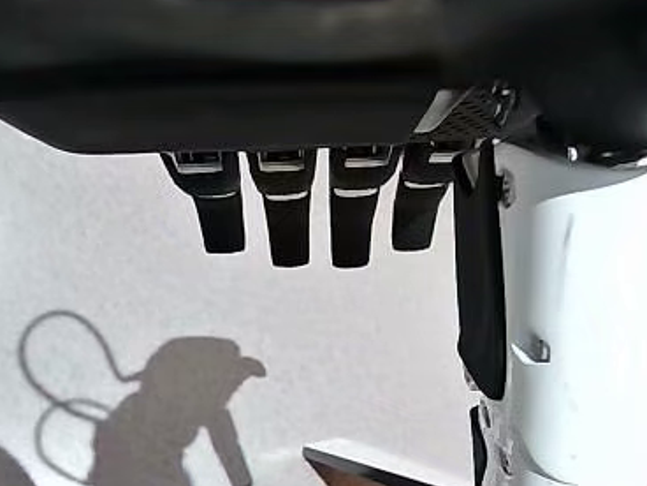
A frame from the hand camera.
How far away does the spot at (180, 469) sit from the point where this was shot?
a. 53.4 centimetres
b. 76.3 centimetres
a. 53.4 centimetres
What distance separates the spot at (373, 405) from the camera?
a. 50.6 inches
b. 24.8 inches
b. 24.8 inches
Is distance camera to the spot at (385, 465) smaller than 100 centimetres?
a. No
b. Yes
b. Yes
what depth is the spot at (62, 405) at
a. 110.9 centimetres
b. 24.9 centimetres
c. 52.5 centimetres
c. 52.5 centimetres
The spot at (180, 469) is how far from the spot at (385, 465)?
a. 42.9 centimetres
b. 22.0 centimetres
b. 22.0 centimetres
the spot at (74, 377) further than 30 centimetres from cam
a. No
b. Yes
b. Yes
